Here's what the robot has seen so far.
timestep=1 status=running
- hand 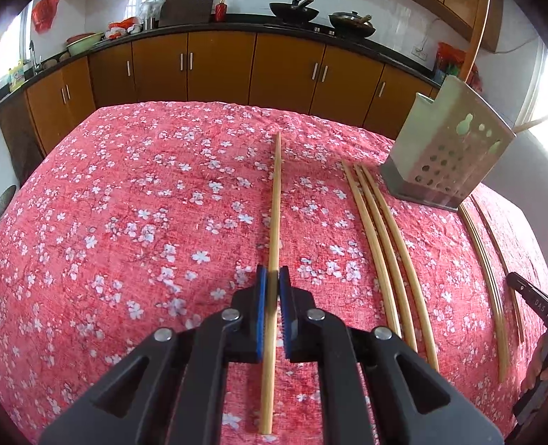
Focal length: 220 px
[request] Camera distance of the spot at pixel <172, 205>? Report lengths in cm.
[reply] It's about 15.3 centimetres away.
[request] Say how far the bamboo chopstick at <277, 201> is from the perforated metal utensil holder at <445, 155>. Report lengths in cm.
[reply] Close to 17.3 centimetres.
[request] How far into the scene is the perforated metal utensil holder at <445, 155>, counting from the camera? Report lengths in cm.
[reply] That's 15.6 centimetres.
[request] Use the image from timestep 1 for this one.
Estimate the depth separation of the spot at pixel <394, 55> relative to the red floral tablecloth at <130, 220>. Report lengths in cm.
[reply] The spot at pixel <394, 55> sits 107.1 centimetres further back.
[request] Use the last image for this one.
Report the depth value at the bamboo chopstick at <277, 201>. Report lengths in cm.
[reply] The camera is 16.7 centimetres from the bamboo chopstick at <277, 201>.
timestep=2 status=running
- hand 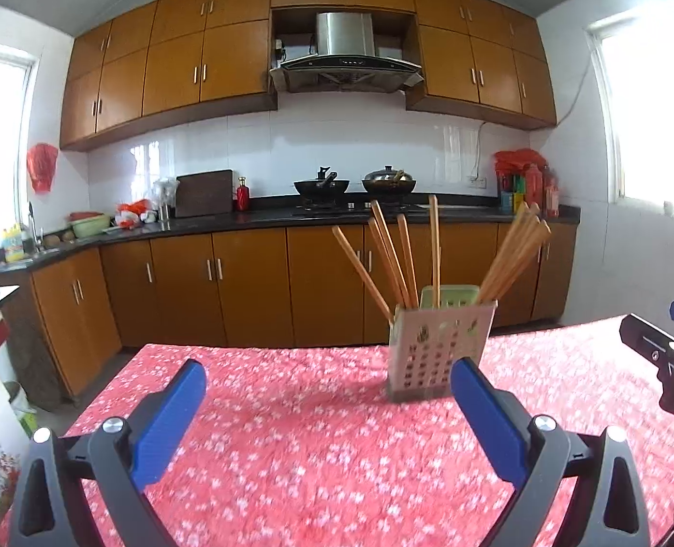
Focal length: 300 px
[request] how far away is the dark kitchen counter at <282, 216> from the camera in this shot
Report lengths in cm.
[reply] Its depth is about 149.2 centimetres.
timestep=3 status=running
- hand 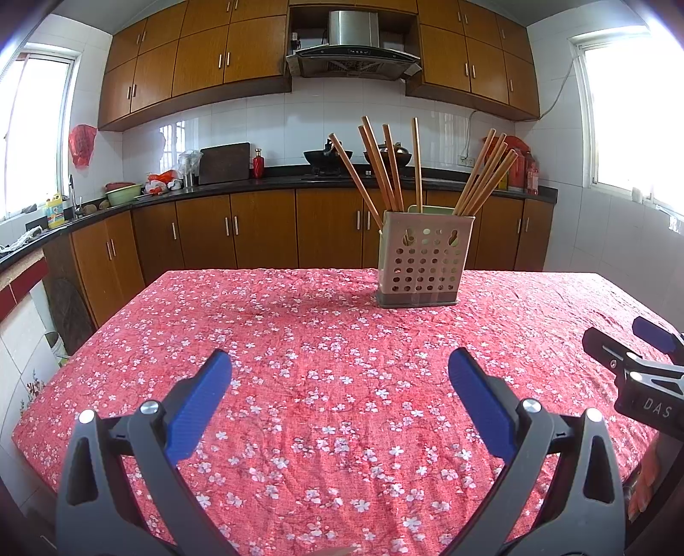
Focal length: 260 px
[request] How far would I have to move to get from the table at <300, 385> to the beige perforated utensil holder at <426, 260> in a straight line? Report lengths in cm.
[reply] I get 23.7 centimetres.
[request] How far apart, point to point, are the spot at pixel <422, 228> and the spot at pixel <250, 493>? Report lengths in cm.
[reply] Somewhere around 34.5 centimetres.
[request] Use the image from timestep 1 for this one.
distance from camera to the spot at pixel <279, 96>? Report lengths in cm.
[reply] Around 112.8 centimetres.
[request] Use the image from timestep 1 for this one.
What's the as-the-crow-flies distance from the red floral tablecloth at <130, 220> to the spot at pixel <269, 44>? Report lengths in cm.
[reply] Just about 119.7 centimetres.
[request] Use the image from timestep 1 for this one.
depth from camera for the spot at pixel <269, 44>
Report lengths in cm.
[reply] The camera is 86.7 centimetres from the spot at pixel <269, 44>.
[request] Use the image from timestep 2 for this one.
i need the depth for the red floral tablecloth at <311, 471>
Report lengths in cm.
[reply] 26.1 centimetres.
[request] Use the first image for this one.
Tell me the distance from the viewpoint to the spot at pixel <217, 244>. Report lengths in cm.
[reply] The spot at pixel <217, 244> sits about 13.9 centimetres away.
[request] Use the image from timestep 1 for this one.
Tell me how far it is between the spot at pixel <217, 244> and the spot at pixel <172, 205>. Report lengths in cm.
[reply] ~5.1 centimetres
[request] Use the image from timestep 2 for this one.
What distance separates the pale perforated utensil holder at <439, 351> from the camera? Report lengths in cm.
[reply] It's roughly 34.9 centimetres from the lens.
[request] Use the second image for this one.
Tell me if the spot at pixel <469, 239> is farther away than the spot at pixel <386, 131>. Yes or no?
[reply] No
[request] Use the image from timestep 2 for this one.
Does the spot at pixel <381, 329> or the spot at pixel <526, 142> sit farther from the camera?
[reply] The spot at pixel <526, 142>.
